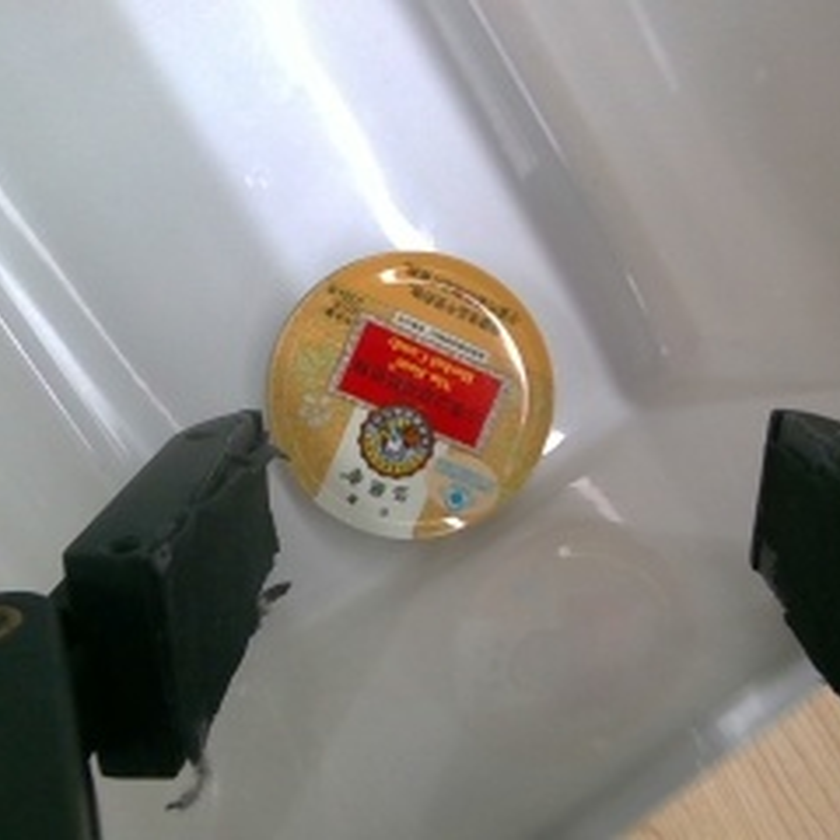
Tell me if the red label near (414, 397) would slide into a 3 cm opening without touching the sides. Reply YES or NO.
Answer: YES
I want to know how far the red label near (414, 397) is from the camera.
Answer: 18.1 cm
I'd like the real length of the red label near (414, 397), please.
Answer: 3.5 cm
